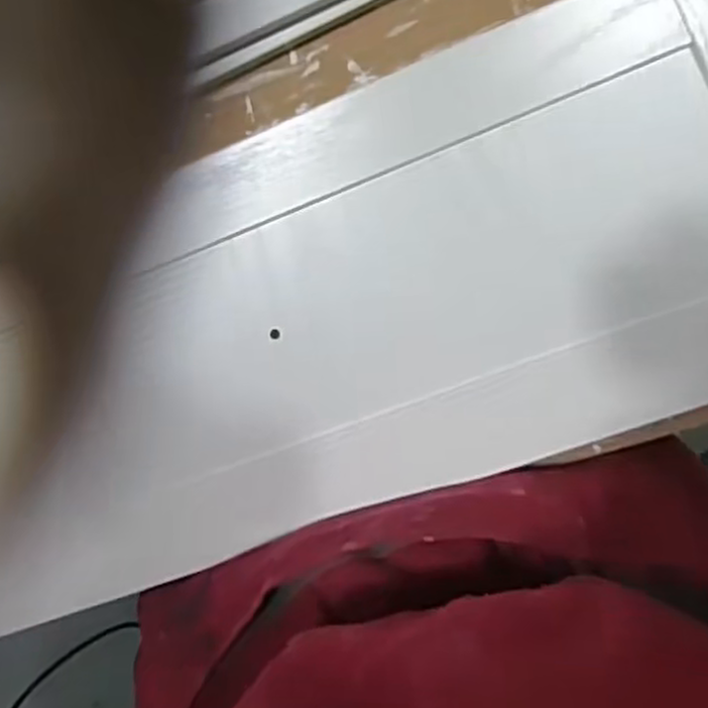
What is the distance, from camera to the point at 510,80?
0.329 m

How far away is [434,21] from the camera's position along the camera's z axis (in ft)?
1.088

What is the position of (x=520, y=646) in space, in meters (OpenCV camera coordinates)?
(0.042, 0.074, 0.224)

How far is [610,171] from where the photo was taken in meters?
0.332

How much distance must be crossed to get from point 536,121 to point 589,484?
15.3cm

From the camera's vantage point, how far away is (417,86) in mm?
334

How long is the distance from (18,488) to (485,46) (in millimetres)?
322

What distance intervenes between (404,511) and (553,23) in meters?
0.213

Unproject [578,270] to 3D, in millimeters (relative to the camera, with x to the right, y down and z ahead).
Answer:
(96, -39, 344)

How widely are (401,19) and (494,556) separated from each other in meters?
0.230

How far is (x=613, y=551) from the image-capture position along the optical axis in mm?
327

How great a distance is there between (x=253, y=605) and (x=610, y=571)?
13.7cm

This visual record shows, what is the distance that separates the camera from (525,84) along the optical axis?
32.9 centimetres

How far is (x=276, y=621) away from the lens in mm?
318

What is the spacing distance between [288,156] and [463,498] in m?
0.163

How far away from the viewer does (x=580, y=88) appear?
0.325 m

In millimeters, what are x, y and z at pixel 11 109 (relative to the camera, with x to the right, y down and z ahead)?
(-192, -137, 388)

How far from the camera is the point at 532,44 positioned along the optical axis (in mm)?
322
